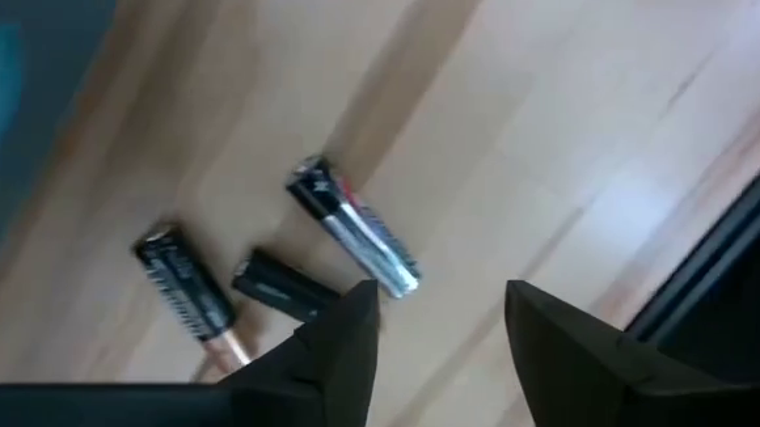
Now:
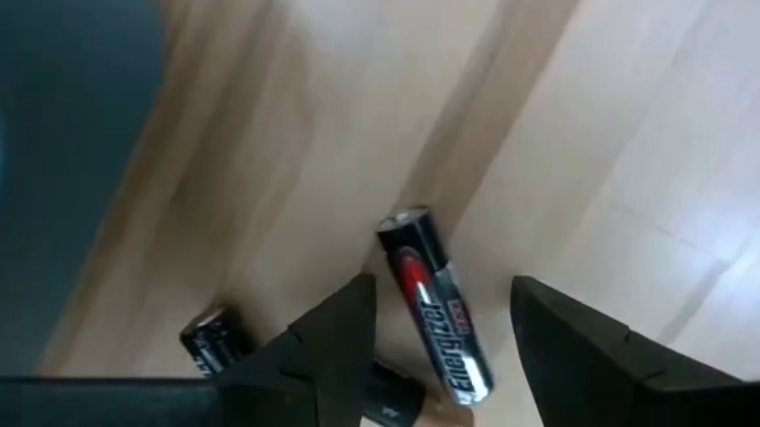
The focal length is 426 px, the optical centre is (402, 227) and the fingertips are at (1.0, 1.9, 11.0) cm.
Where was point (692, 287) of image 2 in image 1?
[553, 230]
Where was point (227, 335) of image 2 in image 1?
[177, 250]
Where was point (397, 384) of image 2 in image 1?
[327, 295]
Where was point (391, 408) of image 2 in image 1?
[317, 311]
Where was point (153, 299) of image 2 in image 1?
[103, 216]
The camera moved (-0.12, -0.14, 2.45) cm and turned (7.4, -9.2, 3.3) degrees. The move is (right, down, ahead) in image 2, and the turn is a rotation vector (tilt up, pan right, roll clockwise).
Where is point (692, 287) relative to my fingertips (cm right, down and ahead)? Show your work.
In image 1: (553, 230)
Lens distortion: small
Corrected for the turn = (553, 230) rotated by (-7.4, 9.2, -3.3) degrees = (639, 276)
Disparity in x = 639 - 692 = -53 px
Pixels from centre = 639 - 402 = 237 px
Depth = (focal length · move right - pixels from centre · move ahead) / disparity = (426 · (-0.12) - 237 · 2.45) / (-53) = (-51.12 - 580.65) / (-53) = -631.77 / (-53) = 11.9 cm
Right of the camera = (x - centre x) · depth / focal length = (692 - 402) · 11.9 / 426 = 8.1 cm
Down from the camera = (y - centre y) · depth / focal length = (287 - 227) · 11.9 / 426 = 1.7 cm
From the fingertips = (right, down, depth) - fingertips = (8.1, 1.7, 11.9) - (1.0, 1.9, 11.0) = (7.1, -0.2, 0.9) cm
If I closed now, would that point be between the fingertips? no
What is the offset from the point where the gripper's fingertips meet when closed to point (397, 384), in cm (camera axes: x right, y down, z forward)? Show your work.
In image 1: (327, 295)
Lens distortion: small
Corrected for the turn = (327, 295) rotated by (-7.4, 9.2, -3.3) degrees = (401, 354)
Disparity in y = 354 - 384 = -30 px
Pixels from centre = 354 - 227 = 127 px
Depth = (focal length · move down - pixels from centre · move ahead) / disparity = (426 · (-0.14) - 127 · 2.45) / (-30) = (-59.64 - 311.15) / (-30) = -370.79 / (-30) = 12.4 cm
Right of the camera = (x - centre x) · depth / focal length = (397 - 402) · 12.4 / 426 = -0.1 cm
Down from the camera = (y - centre y) · depth / focal length = (384 - 227) · 12.4 / 426 = 4.6 cm
From the fingertips = (right, down, depth) - fingertips = (-0.1, 4.6, 12.4) - (1.0, 1.9, 11.0) = (-1.1, 2.7, 1.4) cm
If I closed now, would that point be between the fingertips? no
